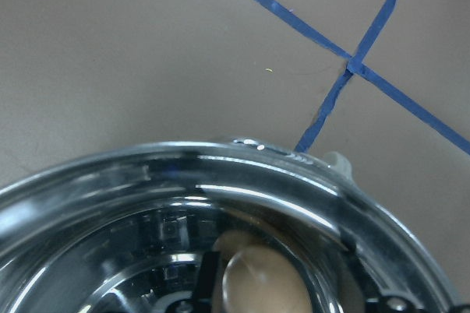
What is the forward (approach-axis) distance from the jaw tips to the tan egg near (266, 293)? 0.008 meters
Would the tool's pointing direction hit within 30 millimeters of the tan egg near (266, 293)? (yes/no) yes
